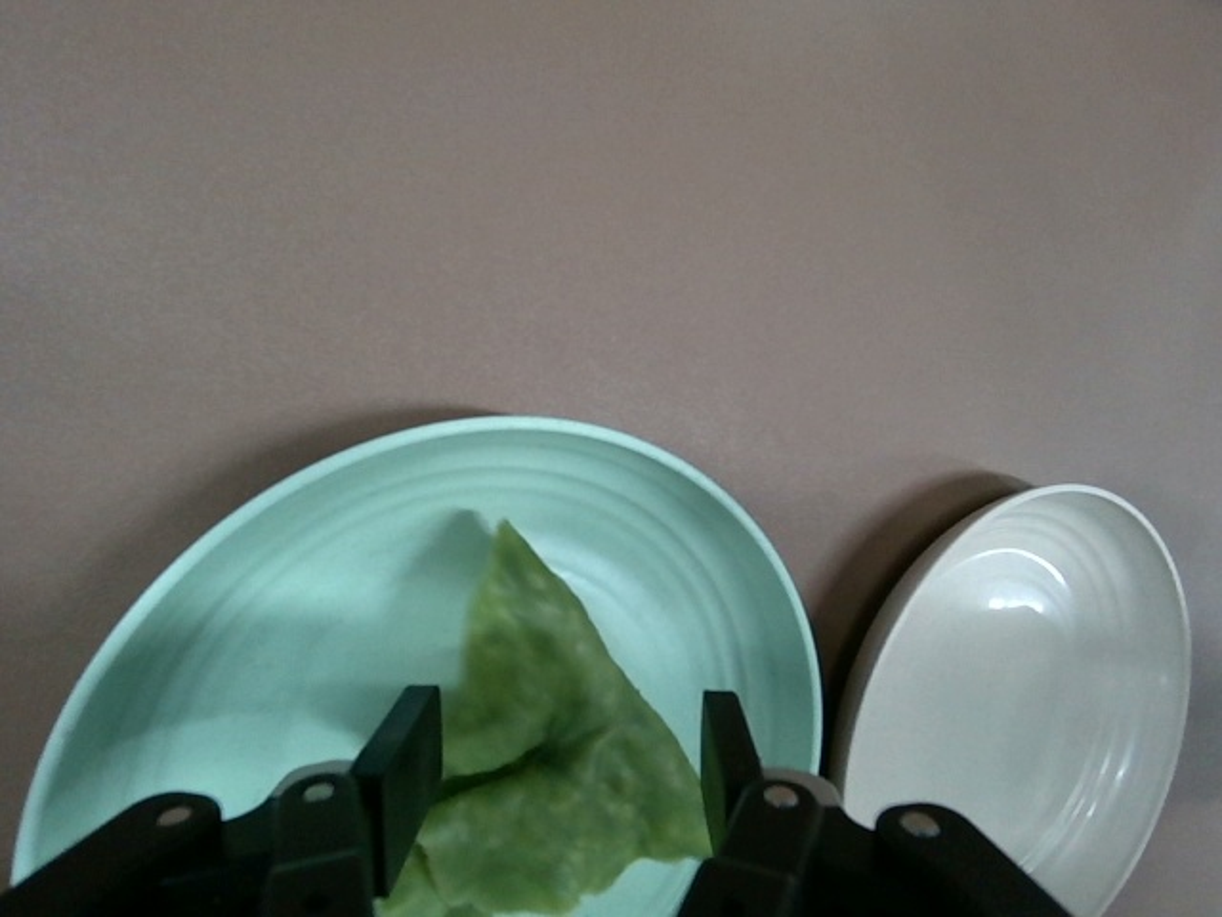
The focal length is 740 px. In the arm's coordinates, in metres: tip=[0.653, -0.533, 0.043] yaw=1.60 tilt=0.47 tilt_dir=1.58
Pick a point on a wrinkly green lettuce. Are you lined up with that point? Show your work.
Wrinkly green lettuce: at (554, 746)
Where the gripper would land: (555, 730)
Error right in the picture ≈ 0.000 m
Error up in the picture ≈ -0.004 m
Picture right, in the arm's axes = (cos(yaw), sin(yaw)) = (cos(1.60), sin(1.60)) = (-0.029, 1.000)
Picture up, in the arm's axes = (-sin(yaw), cos(yaw)) = (-1.000, -0.029)
Move = error right × picture right + error up × picture up = 0.000 × (-0.029, 1.000) + (-0.004) × (-1.000, -0.029) = (0.004, 0.000) m
Goal = tip + move = (0.653, -0.533) + (0.004, 0.000) = (0.657, -0.533) m
Length of the move = √(0.004² + 0.000²) = 0.004 m
Lined up (within 0.02 m)? 0.004 < 0.02, so yes
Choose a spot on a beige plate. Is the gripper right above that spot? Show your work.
Beige plate: at (1032, 669)
Where the gripper would land: (555, 730)
Error right in the picture ≈ 0.203 m
Error up in the picture ≈ -0.031 m (measured in the arm's xy plane; from this camera angle, the point appears above the landing spot)
Picture right, in the arm's axes = (cos(yaw), sin(yaw)) = (cos(1.60), sin(1.60)) = (-0.029, 1.000)
Picture up, in the arm's axes = (-sin(yaw), cos(yaw)) = (-1.000, -0.029)
Move = error right × picture right + error up × picture up = 0.203 × (-0.029, 1.000) + (-0.031) × (-1.000, -0.029) = (0.025, 0.204) m
Goal = tip + move = (0.653, -0.533) + (0.025, 0.204) = (0.678, -0.329) m
Length of the move = √(0.025² + 0.204²) = 0.206 m
Lined up (within 0.02 m)? 0.206 ≥ 0.02, so no
